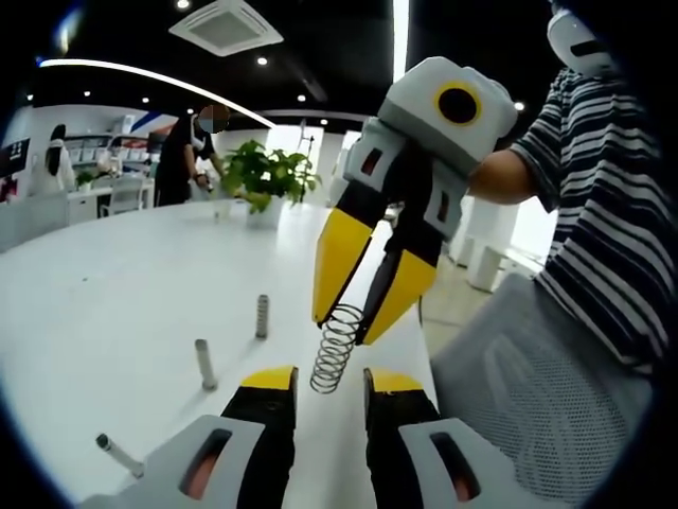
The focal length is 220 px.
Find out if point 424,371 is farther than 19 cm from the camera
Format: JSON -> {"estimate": true}
